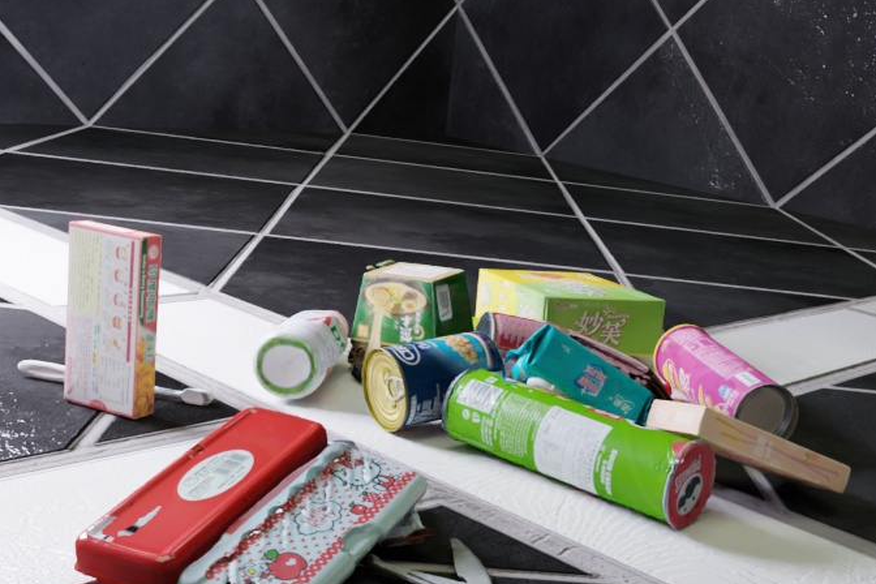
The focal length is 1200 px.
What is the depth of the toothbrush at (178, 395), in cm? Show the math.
Opposite edges: (16, 366), (213, 399)
True span parallel to the image plane ≈ 17.9 cm
Apparent span = √((213 − 16)² + (399 − 366)²) = 200 px
Depth = focal length × true span ÷ apparent span = 1200 × 17.9 ÷ 200 = 107.4 cm
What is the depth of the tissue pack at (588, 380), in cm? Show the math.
Opposite edges: (509, 351), (653, 401)
True span parallel to the image plane ≈ 13.6 cm
Apparent span = √((653 − 509)² + (401 − 351)²) = 152 px
Depth = focal length × true span ÷ apparent span = 1200 × 13.6 ÷ 152 = 107.4 cm
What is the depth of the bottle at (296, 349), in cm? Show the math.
Opposite edges: (335, 310), (269, 392)
True span parallel to the image plane ≈ 10.3 cm
Apparent span = √((335 − 269)² + (392 − 310)²) = 105 px
Depth = focal length × true span ÷ apparent span = 1200 × 10.3 ÷ 105 = 117.7 cm
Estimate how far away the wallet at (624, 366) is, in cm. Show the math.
Opposite edges: (566, 328), (662, 400)
True span parallel to the image plane ≈ 11.6 cm
Apparent span = √((662 − 566)² + (400 − 328)²) = 120 px
Depth = focal length × true span ÷ apparent span = 1200 × 11.6 ÷ 120 = 116.0 cm
